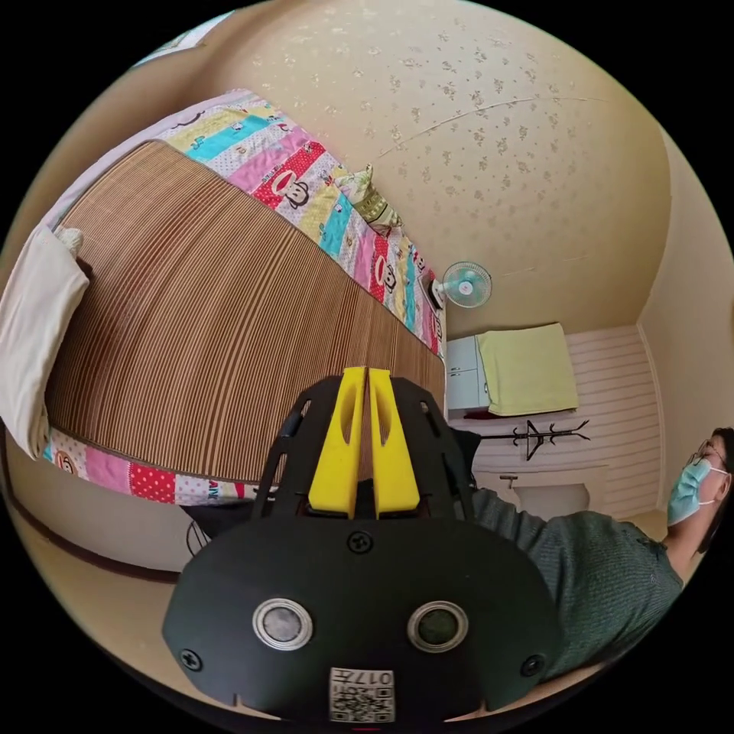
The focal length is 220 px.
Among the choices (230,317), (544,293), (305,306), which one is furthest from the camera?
(544,293)

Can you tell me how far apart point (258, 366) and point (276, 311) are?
0.16 m

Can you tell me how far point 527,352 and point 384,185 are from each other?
2.12 metres

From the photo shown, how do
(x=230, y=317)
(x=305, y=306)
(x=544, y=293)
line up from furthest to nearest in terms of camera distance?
(x=544, y=293) > (x=305, y=306) > (x=230, y=317)

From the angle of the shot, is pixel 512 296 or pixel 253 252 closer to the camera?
pixel 253 252

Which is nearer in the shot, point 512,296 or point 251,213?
point 251,213

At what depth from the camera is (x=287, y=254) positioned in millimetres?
577

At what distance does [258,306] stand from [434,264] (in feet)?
4.86

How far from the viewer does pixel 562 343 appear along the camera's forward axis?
178.1cm

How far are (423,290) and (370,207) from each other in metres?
0.68

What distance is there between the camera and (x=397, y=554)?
4.6 cm

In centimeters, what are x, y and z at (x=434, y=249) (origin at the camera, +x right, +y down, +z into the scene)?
(48.4, -92.3, 140.0)

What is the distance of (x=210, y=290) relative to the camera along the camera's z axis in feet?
1.30

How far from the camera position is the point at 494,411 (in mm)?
1945

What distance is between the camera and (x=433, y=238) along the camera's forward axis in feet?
4.30

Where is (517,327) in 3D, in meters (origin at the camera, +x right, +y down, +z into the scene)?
(1.715, -0.546, 2.127)

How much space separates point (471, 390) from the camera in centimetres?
215.2

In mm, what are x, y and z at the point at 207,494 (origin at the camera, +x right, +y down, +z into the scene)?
(-330, 244, 326)

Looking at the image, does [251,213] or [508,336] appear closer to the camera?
[251,213]

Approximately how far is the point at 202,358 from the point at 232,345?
0.253 feet

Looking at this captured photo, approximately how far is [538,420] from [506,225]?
75.34 inches

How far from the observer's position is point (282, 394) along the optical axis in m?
0.52

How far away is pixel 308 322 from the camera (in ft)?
2.03
